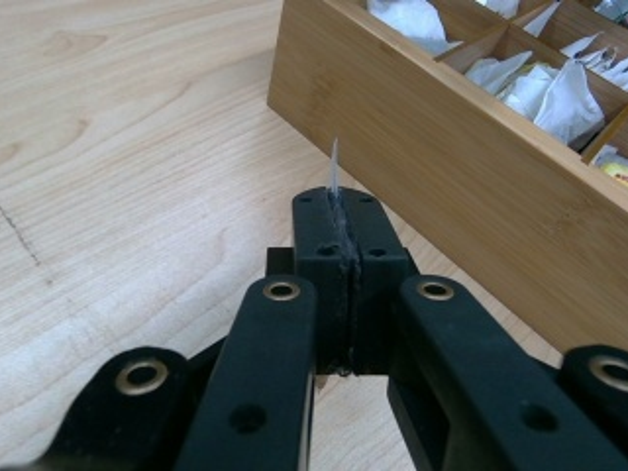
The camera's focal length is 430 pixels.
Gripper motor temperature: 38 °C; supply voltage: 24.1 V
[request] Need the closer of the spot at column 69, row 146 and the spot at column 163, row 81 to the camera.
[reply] the spot at column 69, row 146
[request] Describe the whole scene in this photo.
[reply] A black robotic gripper with its fingers together reaches over a pale wood-grain surface. At the upper right is an open wooden box divided into compartments that hold small, mostly white packets.
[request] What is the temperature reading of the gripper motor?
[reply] The gripper motor temperature reads 38 °C.
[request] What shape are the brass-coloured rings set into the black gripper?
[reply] The brass-coloured rings are round.
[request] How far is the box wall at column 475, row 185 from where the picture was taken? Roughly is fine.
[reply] roughly 183 millimetres
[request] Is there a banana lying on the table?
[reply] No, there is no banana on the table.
